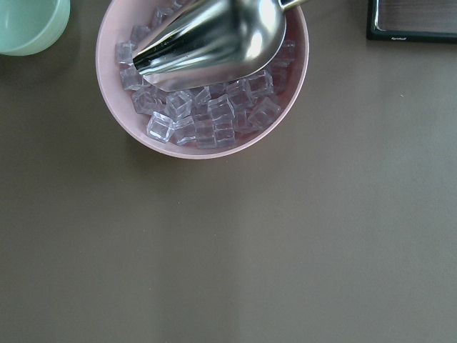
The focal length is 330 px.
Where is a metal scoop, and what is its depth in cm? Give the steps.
Pixel: (215, 41)
Edge pixels: (133, 53), (285, 29)
Apparent size = sqrt((285 - 133)^2 + (53 - 29)^2) = 154 px
True size ≈ 15.6 cm
Depth = focal length * true size / apparent size = 330 * 15.6 / 154 = 33.4 cm
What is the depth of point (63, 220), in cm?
41.5
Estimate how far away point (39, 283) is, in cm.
41.2
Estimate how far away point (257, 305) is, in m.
0.390
